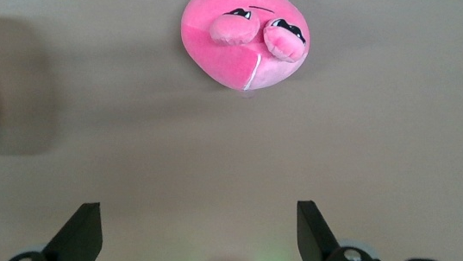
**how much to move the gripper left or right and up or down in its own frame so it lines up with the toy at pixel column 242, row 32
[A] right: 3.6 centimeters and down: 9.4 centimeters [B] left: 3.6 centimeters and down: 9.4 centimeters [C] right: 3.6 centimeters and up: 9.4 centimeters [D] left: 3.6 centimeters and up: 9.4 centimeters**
[C] right: 3.6 centimeters and up: 9.4 centimeters

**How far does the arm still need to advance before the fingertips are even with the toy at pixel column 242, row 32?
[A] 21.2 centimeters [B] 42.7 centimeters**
[A] 21.2 centimeters

